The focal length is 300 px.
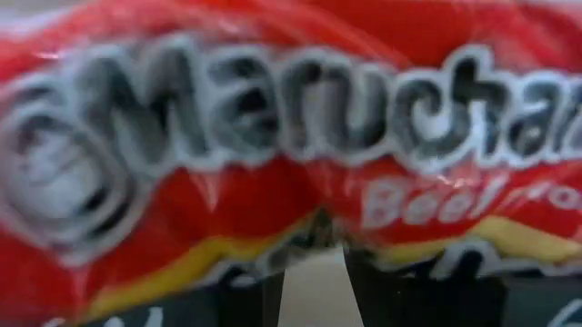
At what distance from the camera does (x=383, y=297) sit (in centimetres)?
7.0

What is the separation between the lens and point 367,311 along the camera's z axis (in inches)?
3.16

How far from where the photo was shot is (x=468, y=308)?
0.137ft

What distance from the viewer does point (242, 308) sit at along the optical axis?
0.157ft

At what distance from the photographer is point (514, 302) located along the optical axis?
1.39 inches

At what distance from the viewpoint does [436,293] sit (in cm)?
5.1

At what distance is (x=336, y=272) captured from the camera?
14.3 cm

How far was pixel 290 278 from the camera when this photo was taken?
5.70 inches
